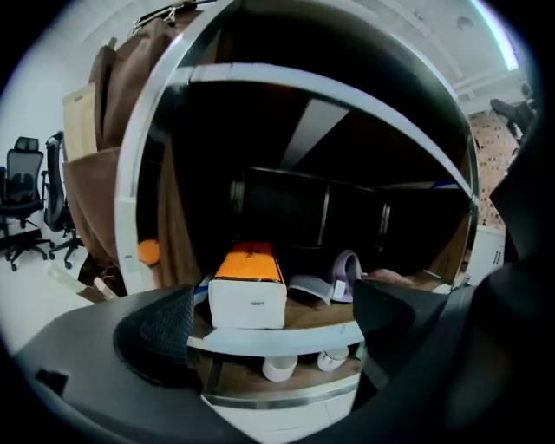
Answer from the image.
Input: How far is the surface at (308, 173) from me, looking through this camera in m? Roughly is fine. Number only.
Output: 0.51
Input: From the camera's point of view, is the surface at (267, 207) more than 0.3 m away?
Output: Yes.
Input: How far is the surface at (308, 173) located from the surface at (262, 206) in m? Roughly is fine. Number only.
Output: 0.23
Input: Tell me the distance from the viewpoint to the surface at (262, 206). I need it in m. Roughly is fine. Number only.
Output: 0.52
